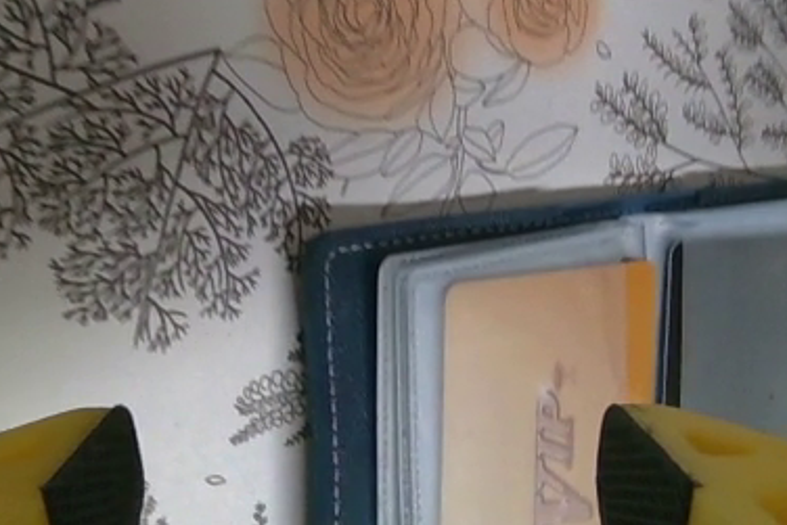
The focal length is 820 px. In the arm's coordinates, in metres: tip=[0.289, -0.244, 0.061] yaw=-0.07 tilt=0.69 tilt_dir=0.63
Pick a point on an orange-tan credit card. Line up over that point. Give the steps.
Orange-tan credit card: pixel (543, 348)
Where the gripper would land: (215, 352)
Gap right in the image ≈ 0.061 m
Gap up in the image ≈ -0.006 m
Image right, in the arm's axes = (cos(yaw), sin(yaw)) = (cos(-0.07), sin(-0.07)) = (0.998, -0.070)
Image up, in the arm's axes = (-sin(yaw), cos(yaw)) = (0.070, 0.998)
Move = gap right · image right + gap up · image up = 0.061 · (0.998, -0.070) + (-0.006) · (0.070, 0.998) = (0.060, -0.010) m
Goal = tip + move = (0.289, -0.244) + (0.060, -0.010) = (0.349, -0.254) m
Distance to move = √(0.060² + (-0.010)²) = 0.061 m
Lined up to begin with (within 0.02 m)? 0.061 ≥ 0.02, so no
